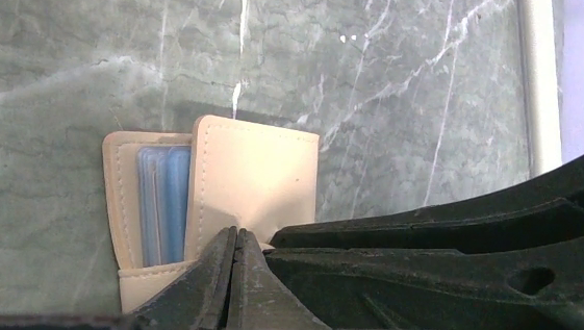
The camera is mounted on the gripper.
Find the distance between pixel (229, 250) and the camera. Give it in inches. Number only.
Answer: 4.7
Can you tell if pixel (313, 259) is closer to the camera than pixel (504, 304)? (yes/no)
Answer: No.
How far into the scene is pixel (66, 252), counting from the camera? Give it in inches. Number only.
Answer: 4.4
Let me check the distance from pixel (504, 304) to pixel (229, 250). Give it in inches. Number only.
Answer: 2.7
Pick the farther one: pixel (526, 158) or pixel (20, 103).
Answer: pixel (526, 158)
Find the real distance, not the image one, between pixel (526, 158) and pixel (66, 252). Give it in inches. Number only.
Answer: 16.2
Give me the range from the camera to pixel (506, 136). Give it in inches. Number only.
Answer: 14.9
